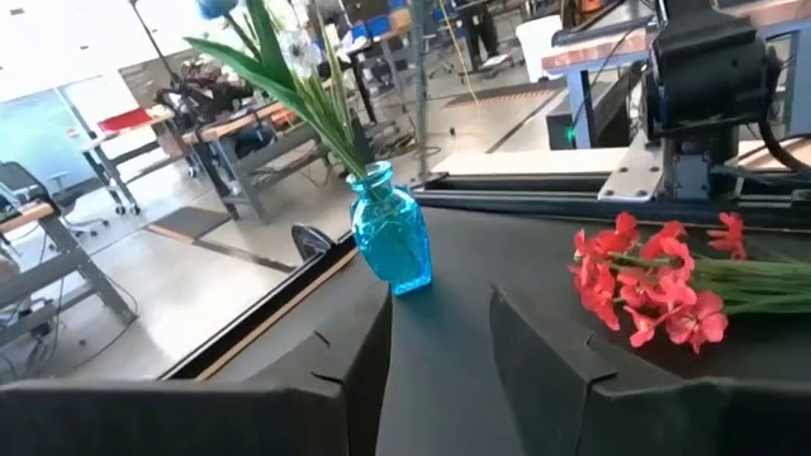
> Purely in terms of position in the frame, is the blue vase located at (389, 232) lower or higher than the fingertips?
higher
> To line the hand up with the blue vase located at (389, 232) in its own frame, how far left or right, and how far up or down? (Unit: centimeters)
left by 2.8 centimeters and down by 7.6 centimeters
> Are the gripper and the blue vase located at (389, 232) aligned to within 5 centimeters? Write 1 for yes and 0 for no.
0
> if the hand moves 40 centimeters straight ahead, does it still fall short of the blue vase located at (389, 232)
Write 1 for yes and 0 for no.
0
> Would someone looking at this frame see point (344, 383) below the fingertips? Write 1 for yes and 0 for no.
1
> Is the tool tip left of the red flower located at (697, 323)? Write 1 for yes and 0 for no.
1
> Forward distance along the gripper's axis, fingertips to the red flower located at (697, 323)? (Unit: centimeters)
11.1 centimeters
